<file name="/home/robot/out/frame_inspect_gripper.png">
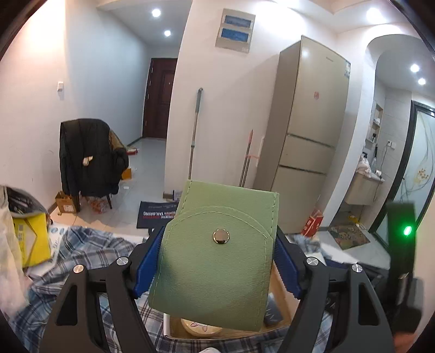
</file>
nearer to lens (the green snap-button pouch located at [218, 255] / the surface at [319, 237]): the green snap-button pouch located at [218, 255]
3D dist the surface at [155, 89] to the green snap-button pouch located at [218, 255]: 4.37 meters
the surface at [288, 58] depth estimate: 1.00 meters
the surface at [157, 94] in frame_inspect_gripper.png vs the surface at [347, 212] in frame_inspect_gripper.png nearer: the surface at [347, 212] in frame_inspect_gripper.png
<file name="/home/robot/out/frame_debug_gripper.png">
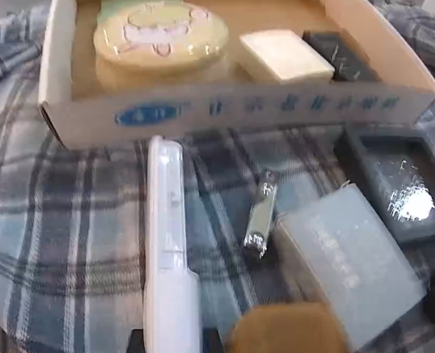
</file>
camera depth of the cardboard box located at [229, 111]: 0.17 meters
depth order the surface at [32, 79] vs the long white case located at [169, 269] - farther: the surface at [32, 79]
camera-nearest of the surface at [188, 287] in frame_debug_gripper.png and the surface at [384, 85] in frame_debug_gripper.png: the surface at [188, 287] in frame_debug_gripper.png
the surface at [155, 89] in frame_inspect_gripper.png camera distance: 3.44 meters
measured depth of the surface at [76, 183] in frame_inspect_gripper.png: 1.03 meters
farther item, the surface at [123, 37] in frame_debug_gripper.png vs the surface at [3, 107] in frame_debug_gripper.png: the surface at [3, 107] in frame_debug_gripper.png
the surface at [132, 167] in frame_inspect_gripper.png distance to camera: 2.37 meters
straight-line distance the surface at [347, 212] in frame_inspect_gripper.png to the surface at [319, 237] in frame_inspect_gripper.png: 1.20 meters
